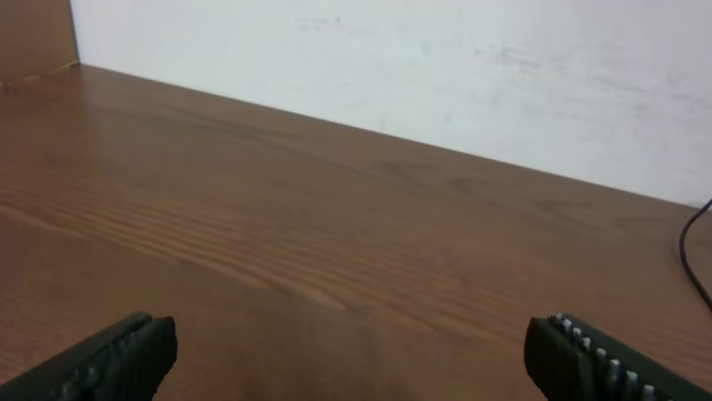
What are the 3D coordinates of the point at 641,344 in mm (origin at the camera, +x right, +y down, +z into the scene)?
(238, 120, 350)

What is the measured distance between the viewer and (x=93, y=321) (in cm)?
28.1

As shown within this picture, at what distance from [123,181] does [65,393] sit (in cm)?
39.8

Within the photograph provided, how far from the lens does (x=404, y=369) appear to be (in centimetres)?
29.3

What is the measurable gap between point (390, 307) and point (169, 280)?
17.3 cm

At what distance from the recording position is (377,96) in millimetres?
596

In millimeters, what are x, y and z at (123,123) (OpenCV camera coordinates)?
(-291, -97, 518)

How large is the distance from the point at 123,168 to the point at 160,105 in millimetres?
178

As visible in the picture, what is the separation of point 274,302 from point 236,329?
0.036 metres

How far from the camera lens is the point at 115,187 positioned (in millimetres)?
406

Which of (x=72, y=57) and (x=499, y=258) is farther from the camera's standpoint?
(x=72, y=57)

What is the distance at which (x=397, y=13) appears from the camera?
537 millimetres

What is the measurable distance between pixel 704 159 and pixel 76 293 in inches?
28.70

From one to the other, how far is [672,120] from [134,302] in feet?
2.123

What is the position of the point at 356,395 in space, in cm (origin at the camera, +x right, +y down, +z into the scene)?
(0.0, 12.4, 27.0)

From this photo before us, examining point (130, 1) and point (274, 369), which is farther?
point (130, 1)

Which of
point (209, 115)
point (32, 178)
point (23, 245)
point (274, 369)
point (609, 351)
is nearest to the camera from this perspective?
point (609, 351)

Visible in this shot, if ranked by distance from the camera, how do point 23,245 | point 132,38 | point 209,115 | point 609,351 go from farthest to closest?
point 132,38
point 209,115
point 23,245
point 609,351

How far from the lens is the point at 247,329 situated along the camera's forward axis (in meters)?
0.297

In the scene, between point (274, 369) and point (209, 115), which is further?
point (209, 115)

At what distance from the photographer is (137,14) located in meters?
0.599

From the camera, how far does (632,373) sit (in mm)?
72

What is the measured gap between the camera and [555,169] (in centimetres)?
60.3
